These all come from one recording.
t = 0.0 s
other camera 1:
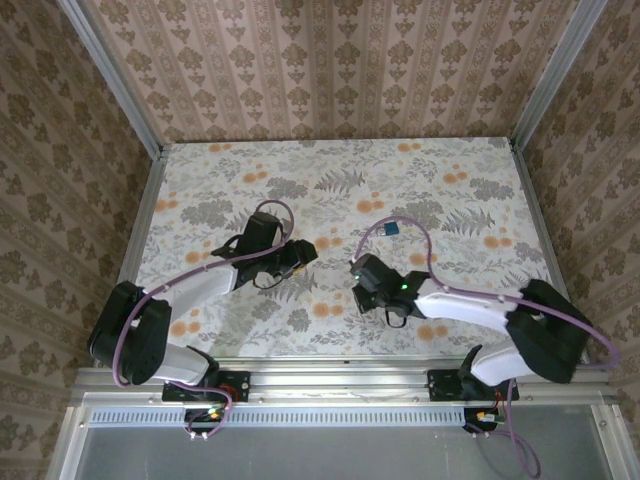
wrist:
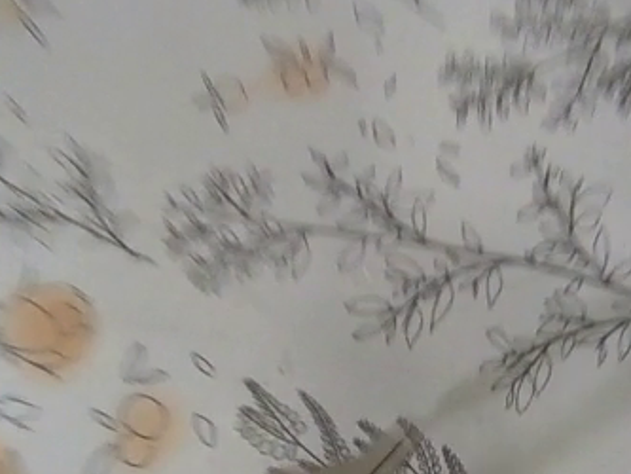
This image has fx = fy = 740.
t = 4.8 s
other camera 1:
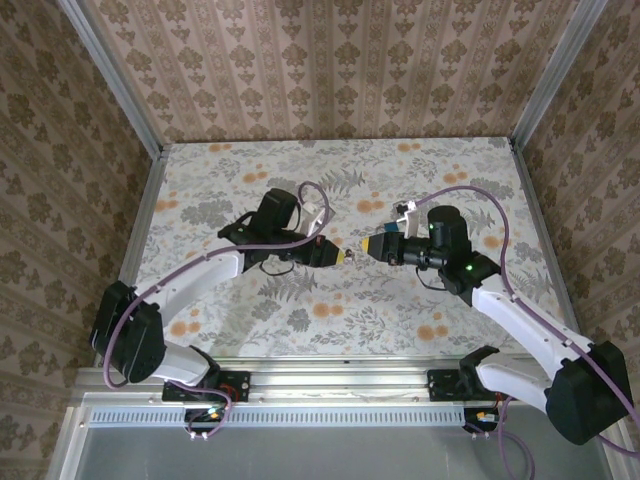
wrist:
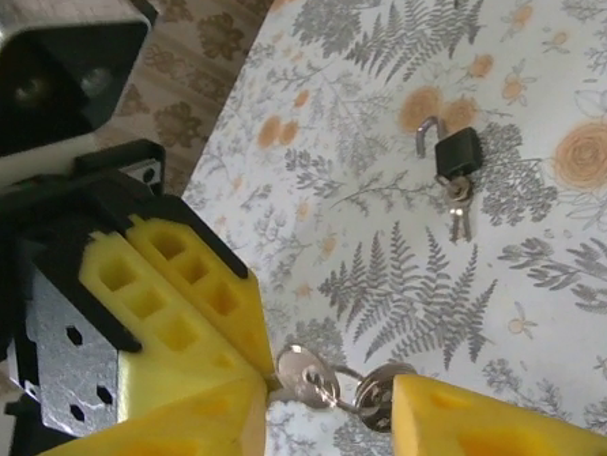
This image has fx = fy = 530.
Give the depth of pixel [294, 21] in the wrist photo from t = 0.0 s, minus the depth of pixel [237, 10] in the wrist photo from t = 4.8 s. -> -0.608 m
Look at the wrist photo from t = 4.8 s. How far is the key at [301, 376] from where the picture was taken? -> 0.140 m
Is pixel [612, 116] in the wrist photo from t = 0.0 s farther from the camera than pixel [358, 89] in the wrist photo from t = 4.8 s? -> no
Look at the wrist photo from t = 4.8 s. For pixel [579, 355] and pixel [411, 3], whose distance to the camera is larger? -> pixel [411, 3]
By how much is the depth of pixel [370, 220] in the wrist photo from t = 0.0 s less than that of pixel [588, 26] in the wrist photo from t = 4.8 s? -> 0.173 m
